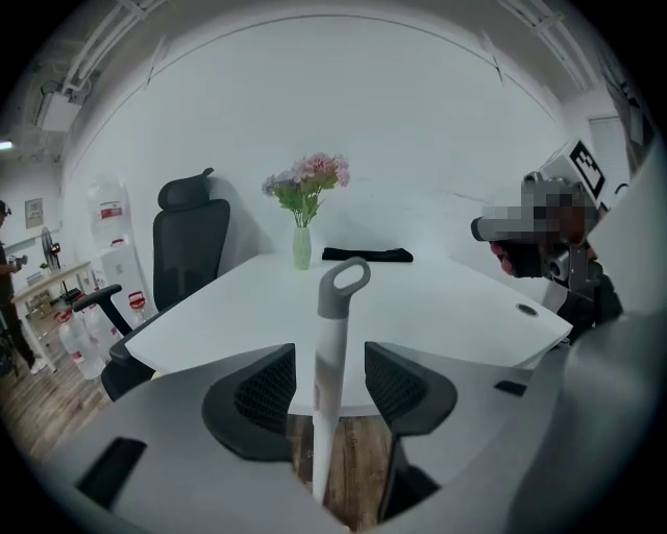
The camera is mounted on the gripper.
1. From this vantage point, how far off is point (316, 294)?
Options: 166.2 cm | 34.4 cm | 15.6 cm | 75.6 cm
34.4 cm
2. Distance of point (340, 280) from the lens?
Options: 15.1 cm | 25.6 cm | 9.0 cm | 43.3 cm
43.3 cm
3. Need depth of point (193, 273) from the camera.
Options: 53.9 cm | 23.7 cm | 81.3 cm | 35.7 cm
53.9 cm
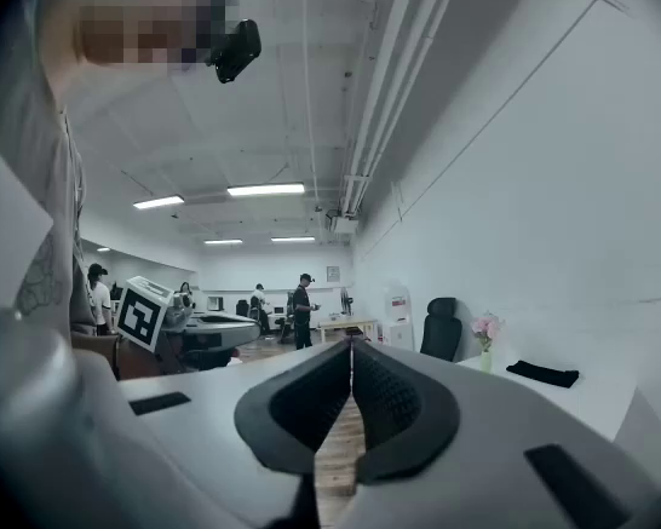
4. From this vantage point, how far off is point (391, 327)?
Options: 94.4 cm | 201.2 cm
201.2 cm
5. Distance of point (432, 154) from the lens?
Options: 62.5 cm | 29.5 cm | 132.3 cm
132.3 cm
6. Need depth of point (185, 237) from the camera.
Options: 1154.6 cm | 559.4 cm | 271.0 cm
559.4 cm
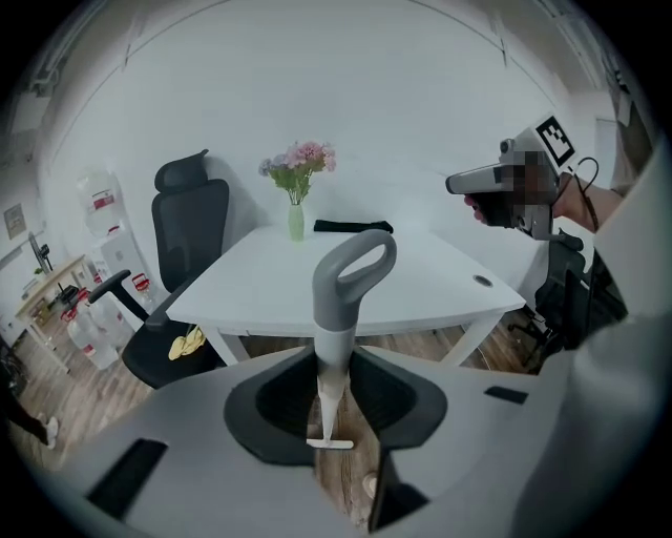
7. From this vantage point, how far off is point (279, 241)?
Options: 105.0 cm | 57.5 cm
57.5 cm
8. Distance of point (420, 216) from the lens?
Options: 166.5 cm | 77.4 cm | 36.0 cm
77.4 cm
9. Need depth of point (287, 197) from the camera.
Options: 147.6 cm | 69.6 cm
69.6 cm
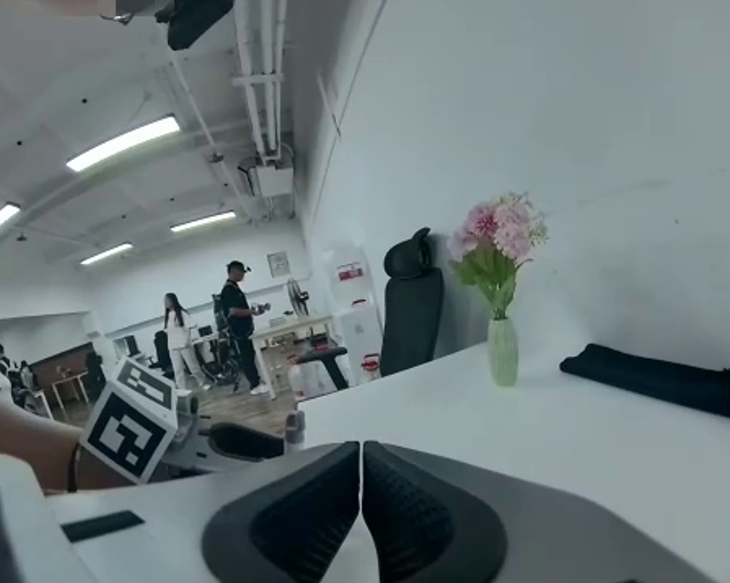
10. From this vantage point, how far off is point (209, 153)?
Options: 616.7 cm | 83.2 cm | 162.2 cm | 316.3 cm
316.3 cm
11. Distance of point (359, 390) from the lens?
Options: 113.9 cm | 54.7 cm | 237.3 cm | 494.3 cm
54.7 cm
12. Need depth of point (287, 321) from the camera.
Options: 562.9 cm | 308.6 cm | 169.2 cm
308.6 cm
